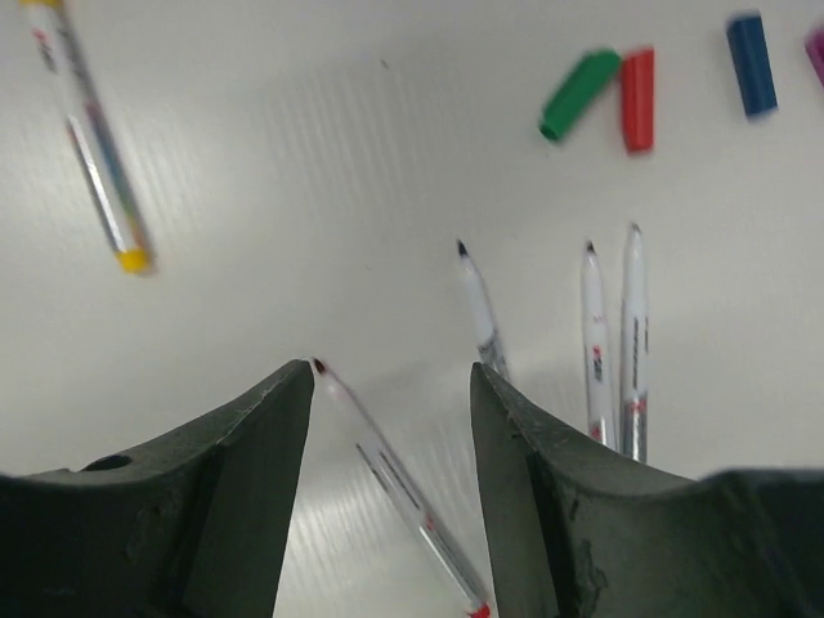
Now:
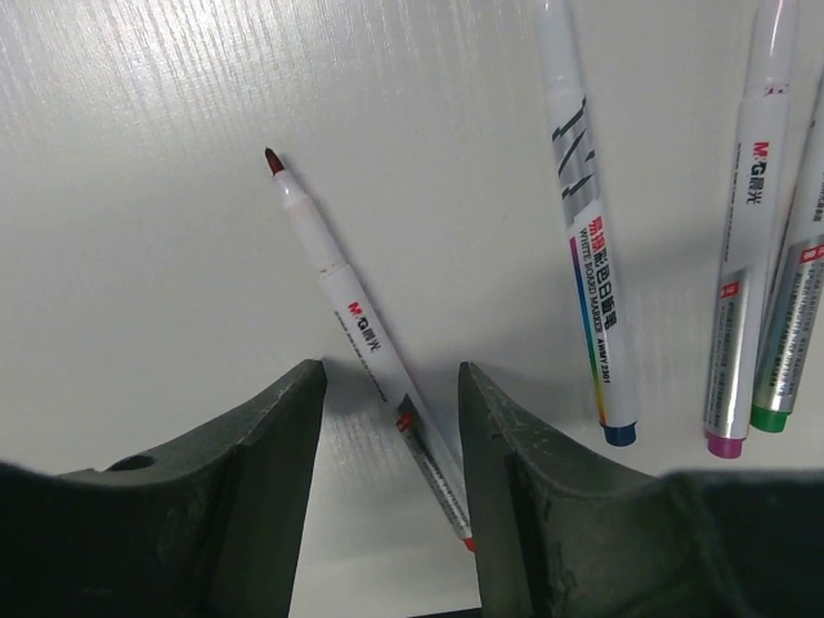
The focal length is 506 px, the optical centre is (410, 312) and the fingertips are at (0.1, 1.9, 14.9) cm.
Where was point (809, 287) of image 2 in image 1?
[639, 427]
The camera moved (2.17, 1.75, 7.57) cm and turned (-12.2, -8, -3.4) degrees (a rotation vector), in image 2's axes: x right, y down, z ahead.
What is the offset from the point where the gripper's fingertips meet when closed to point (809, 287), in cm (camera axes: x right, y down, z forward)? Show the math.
Same point in image 1: (639, 427)
Lens distortion: small
With the camera's turn undone = (639, 427) rotated by (12.2, 8, 3.4) degrees = (718, 338)
Shift in x = 718 − 809 = -91 px
Pixels from centre = 718 − 410 = 308 px
Depth = (focal length × move right − pixels from centre × move ahead) / shift = (506 × 2.17 − 308 × 7.57) / (-91) = (1098.02 − 2331.56) / (-91) = -1233.54 / (-91) = 13.6 cm
Right of the camera ≈ 10.9 cm
Down from the camera ≈ -0.7 cm
Offset = (right, down, depth) − fingertips = (10.9, -0.7, 13.6) − (0.1, 1.9, 14.9) = (10.8, -2.6, -1.3) cm
Would the fingertips close on that exact spot? no
